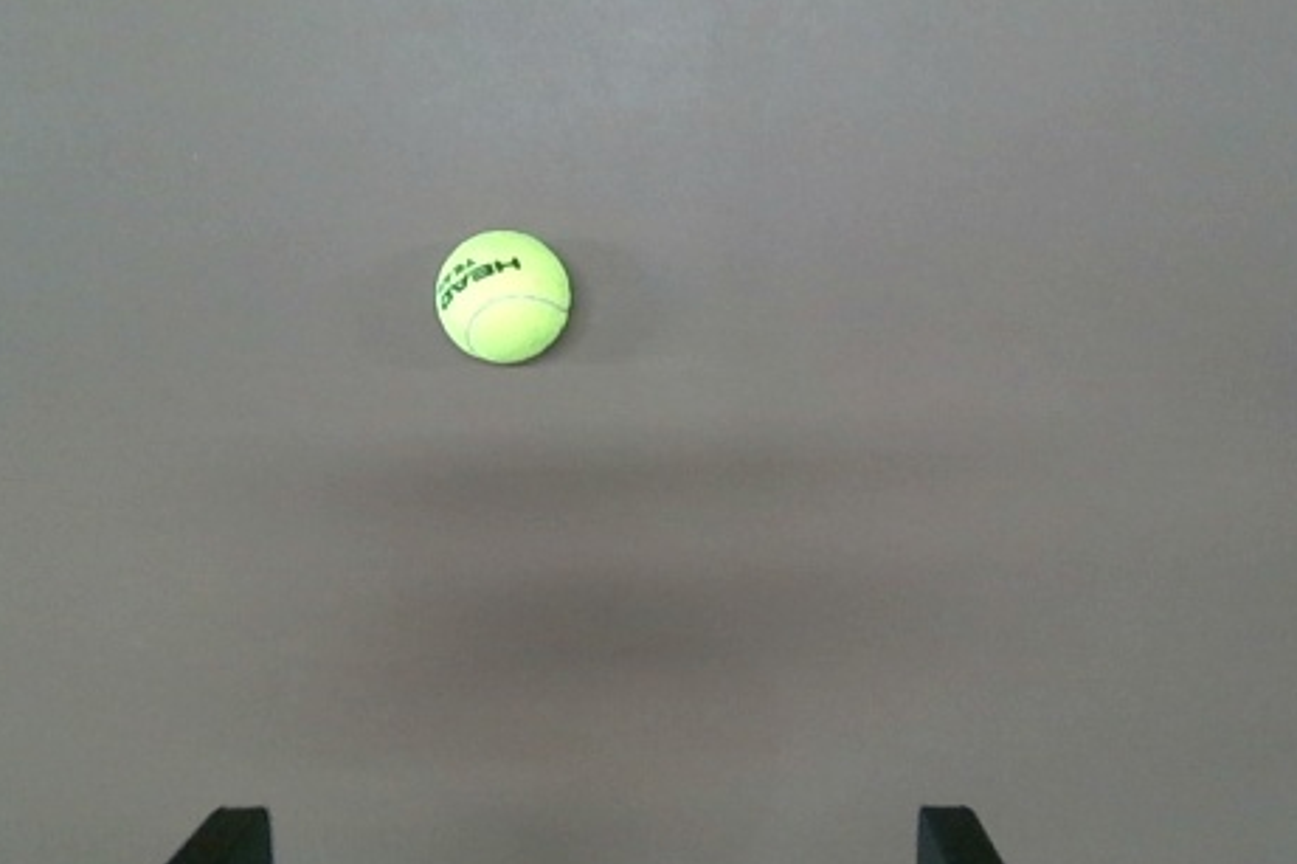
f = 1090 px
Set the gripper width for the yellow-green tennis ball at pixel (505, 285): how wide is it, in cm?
6.4

